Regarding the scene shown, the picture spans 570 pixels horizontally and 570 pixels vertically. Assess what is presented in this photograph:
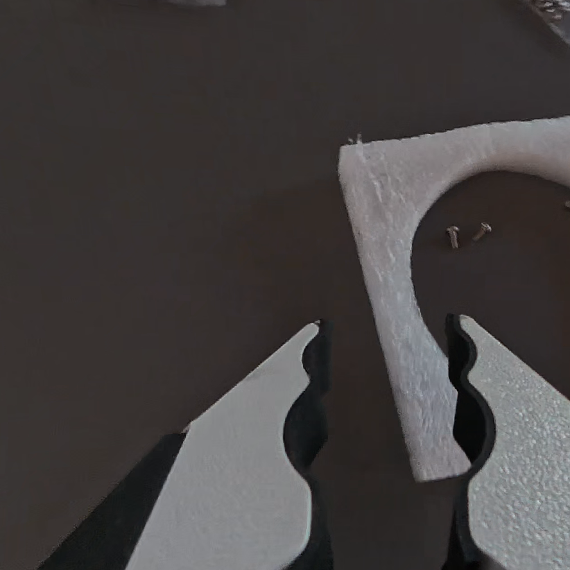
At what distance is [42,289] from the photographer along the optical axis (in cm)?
18.8

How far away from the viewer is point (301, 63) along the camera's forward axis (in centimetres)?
21.9

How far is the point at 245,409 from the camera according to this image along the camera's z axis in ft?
0.33

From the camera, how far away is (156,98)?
0.21 meters

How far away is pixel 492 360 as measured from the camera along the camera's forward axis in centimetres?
10.4

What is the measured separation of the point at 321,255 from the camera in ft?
0.61

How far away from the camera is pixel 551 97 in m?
0.21

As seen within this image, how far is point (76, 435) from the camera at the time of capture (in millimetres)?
168

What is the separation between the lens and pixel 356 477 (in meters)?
0.15
